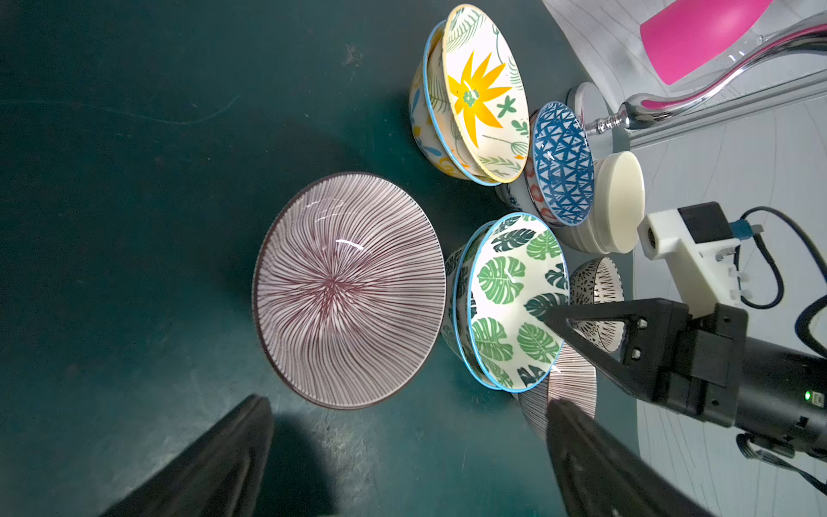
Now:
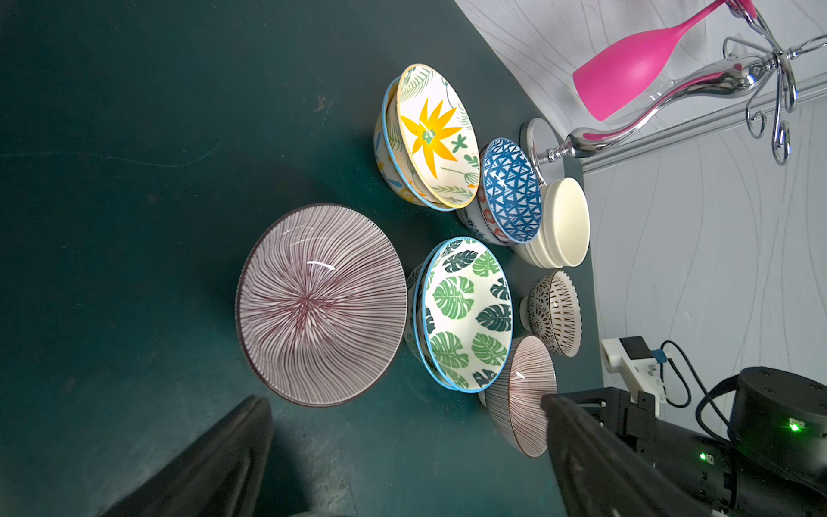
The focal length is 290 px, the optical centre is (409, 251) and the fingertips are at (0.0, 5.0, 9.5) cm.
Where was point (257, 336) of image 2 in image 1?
[277, 322]
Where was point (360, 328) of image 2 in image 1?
[391, 317]
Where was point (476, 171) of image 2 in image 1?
[525, 140]
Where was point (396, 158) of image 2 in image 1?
[437, 121]
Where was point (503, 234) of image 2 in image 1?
[551, 214]
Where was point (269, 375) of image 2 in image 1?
[290, 367]
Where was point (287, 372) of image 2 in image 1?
[310, 364]
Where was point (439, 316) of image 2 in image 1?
[483, 299]
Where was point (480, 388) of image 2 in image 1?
[525, 387]
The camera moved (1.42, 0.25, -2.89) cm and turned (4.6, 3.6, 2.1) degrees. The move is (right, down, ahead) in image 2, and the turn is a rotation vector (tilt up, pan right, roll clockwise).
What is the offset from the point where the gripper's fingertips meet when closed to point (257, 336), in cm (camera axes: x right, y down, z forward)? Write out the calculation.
In image 1: (277, 322)
Lens distortion: small, but non-square pixels can throw off triangulation
Depth ≈ 16.7 cm
Right of the camera ≈ -8.8 cm
Down from the camera ≈ 4.6 cm
From the fingertips = (right, down, depth) - fingertips = (-8.8, 4.6, 16.7) - (0.0, 5.0, 9.5) = (-8.8, -0.4, 7.2) cm
Would closing now pinch that exact spot? no
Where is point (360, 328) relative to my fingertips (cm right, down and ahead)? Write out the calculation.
In image 1: (391, 317)
Lens distortion: small
Corrected for the turn = (391, 317) rotated by (-4.6, -3.6, -2.1) degrees = (375, 343)
Parallax in x = 375 - 360 = 15 px
Pixels from centre = 375 - 409 = -34 px
Depth = (focal length × move right - pixels from centre × move ahead) / parallax = (290 × 1.42 - (-34) × (-2.89)) / 15 = (411.8 - 98.26) / 15 = 313.54 / 15 = 20.9 cm
Right of the camera ≈ -3.5 cm
Down from the camera ≈ 5.3 cm
From the fingertips = (right, down, depth) - fingertips = (-3.5, 5.3, 20.9) - (0.0, 5.0, 9.5) = (-3.5, 0.3, 11.4) cm
Would closing now pinch that exact spot? no
